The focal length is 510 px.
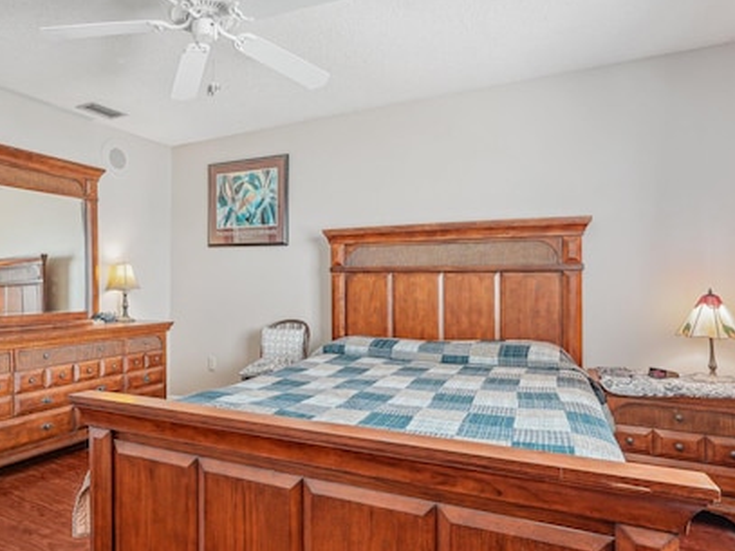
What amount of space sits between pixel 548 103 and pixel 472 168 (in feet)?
1.97

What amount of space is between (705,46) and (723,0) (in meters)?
0.56

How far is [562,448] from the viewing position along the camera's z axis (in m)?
1.46

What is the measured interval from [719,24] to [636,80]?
464mm

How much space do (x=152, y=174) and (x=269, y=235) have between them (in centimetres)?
135

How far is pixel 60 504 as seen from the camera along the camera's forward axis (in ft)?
8.23

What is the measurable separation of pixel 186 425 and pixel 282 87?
8.79 ft

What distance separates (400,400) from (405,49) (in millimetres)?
2067

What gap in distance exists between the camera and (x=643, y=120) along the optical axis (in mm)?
3383

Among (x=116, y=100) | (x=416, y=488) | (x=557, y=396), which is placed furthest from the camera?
(x=116, y=100)

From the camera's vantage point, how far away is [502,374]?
270 centimetres

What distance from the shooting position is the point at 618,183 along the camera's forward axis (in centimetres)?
341

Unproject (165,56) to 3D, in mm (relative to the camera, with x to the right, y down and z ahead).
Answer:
(-1201, -1280, 2936)

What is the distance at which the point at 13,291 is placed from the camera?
3.27 m

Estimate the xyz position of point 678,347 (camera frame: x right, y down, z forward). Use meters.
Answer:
(1.81, 0.44, 3.27)

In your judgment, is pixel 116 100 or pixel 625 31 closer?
pixel 625 31

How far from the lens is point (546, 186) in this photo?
140 inches

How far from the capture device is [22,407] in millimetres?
2924

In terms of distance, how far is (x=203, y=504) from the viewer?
1481 millimetres

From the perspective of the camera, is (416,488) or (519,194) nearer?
(416,488)

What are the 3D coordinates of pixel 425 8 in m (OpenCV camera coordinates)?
(0.26, -1.29, 2.61)

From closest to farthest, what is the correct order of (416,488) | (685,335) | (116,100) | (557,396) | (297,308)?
(416,488), (557,396), (685,335), (116,100), (297,308)

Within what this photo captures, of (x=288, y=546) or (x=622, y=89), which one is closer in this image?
(x=288, y=546)
